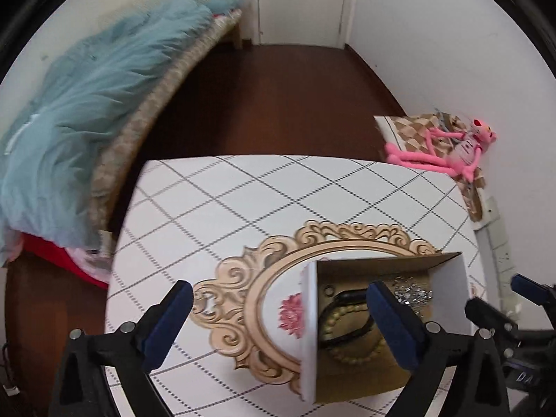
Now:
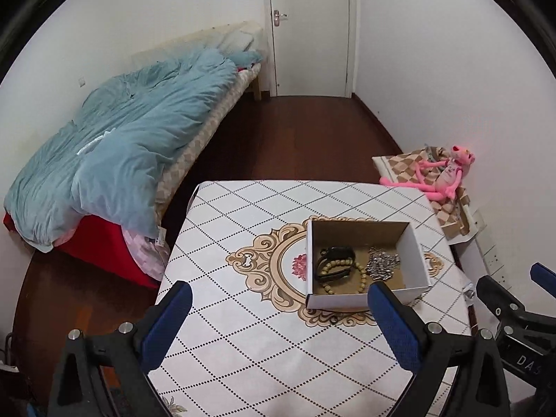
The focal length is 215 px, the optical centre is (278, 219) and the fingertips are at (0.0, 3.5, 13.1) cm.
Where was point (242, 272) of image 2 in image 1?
[203, 323]
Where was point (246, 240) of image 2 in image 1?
[206, 268]
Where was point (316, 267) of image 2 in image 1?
[320, 325]
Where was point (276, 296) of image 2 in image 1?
[257, 362]
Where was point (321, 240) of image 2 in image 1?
[325, 273]
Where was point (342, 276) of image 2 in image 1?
[359, 335]
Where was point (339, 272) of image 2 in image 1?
[353, 329]
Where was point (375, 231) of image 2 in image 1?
[406, 262]
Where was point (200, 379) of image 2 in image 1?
out of view
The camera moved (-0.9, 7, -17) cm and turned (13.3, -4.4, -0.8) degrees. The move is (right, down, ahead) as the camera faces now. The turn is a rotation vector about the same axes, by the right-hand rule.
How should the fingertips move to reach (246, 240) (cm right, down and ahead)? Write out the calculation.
In image 1: (206, 268)
Lens distortion: small
Without the rotation = (206, 268) rotated by (-13.3, 4.4, 0.8) degrees = (218, 322)
Disparity in y = 322 - 240 = 82 px
Pixels from centre = 322 - 219 = 103 px
Depth = (focal length × move down - pixels from centre × move ahead) / disparity = (215 × 7 - 103 × (-17)) / 82 = (1505 - (-1751)) / 82 = 3256 / 82 = 39.7 cm
Right of the camera ≈ -6.0 cm
Down from the camera ≈ 4.0 cm
From the fingertips = (right, down, depth) - fingertips = (-6.0, 4.0, 39.7) - (0.0, 3.5, 13.1) = (-6.0, 0.5, 26.6) cm
Would closing now pinch that exact spot? no
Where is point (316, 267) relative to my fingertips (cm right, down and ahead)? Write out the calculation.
In image 1: (320, 325)
Lens distortion: large, but it mostly cancels out here
Without the rotation = (320, 325) rotated by (-13.3, 4.4, 0.8) degrees = (344, 401)
Disparity in y = 401 - 267 = 134 px
Pixels from centre = 401 - 219 = 182 px
Depth = (focal length × move down - pixels from centre × move ahead) / disparity = (215 × 7 - 182 × (-17)) / 134 = (1505 - (-3094)) / 134 = 4599 / 134 = 34.3 cm
Right of the camera ≈ 6.2 cm
Down from the camera ≈ 7.9 cm
From the fingertips = (right, down, depth) - fingertips = (6.2, 7.9, 34.3) - (0.0, 3.5, 13.1) = (6.2, 4.4, 21.2) cm
Would closing now pinch that exact spot? no
